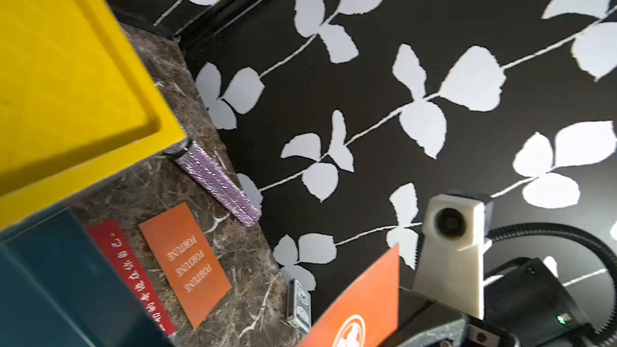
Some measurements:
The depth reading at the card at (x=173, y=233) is 41.6 cm.
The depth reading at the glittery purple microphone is 45.3 cm.
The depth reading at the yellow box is 8.5 cm.
